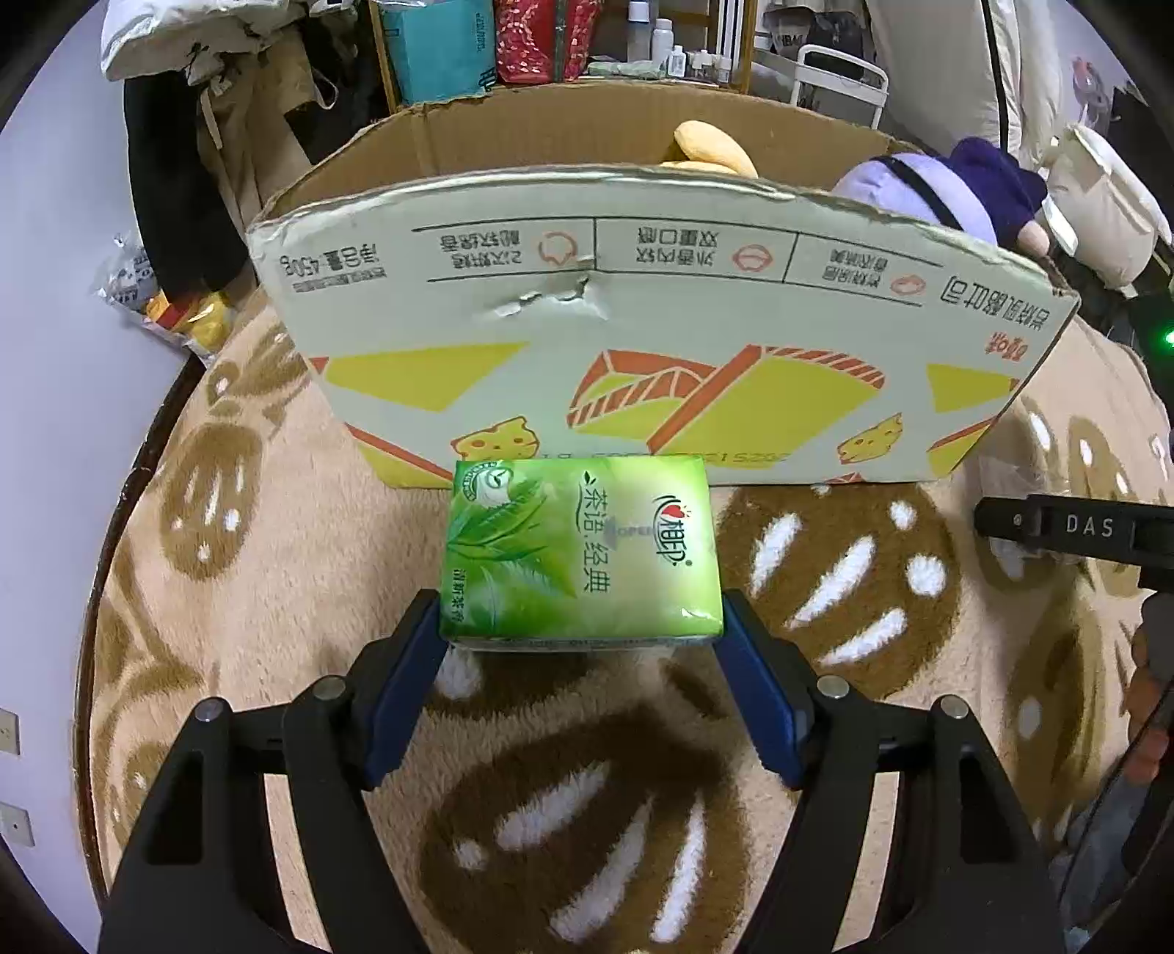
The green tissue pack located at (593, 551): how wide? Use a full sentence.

A gripper closing on the green tissue pack located at (593, 551) needs an opening of about 7.0 centimeters.

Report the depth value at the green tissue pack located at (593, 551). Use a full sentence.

The image puts the green tissue pack located at (593, 551) at a depth of 11.2 centimeters.

